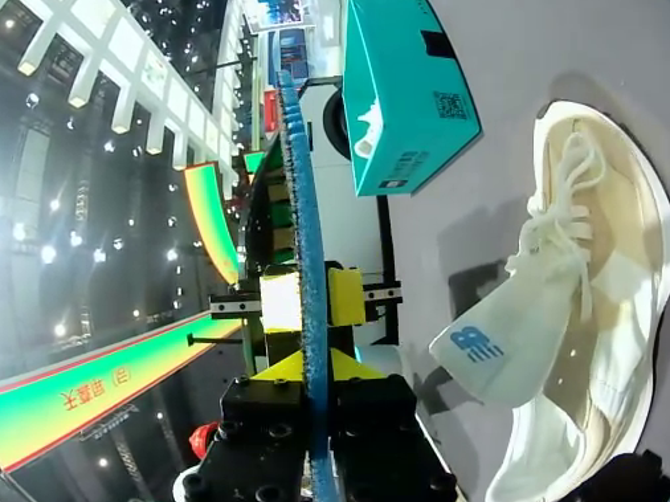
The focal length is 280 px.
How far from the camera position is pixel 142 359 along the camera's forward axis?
483.3 centimetres

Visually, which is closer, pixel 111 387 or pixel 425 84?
pixel 425 84

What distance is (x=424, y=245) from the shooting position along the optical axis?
62.3 centimetres

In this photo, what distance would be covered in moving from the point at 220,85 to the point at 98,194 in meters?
5.00

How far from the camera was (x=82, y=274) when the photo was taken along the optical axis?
3751 millimetres

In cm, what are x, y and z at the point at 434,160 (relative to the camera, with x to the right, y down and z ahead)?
(16.7, -14.8, 42.9)

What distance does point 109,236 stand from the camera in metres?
4.44

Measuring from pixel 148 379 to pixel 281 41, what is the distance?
914.6 cm

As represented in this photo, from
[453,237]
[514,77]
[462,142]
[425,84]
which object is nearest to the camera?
[514,77]

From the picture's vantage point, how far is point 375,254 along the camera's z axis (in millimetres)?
2598

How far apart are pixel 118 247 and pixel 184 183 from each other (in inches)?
100.48

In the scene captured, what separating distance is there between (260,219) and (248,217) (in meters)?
0.15

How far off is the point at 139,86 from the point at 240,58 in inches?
136.11

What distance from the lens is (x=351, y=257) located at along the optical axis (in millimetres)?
2546

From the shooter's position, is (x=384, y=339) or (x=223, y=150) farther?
(x=223, y=150)

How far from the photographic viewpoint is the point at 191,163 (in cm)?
663.9

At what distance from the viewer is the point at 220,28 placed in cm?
649.1

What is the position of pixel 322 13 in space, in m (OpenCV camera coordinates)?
(-0.168, -4.837, 4.225)

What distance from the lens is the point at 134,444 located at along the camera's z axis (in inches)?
154.37

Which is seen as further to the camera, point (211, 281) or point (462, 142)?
point (211, 281)

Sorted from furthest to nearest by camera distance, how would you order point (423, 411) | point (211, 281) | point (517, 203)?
point (211, 281) → point (423, 411) → point (517, 203)

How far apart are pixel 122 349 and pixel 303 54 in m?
8.23

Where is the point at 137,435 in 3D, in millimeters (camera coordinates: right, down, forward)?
(-4360, 4193, 4099)
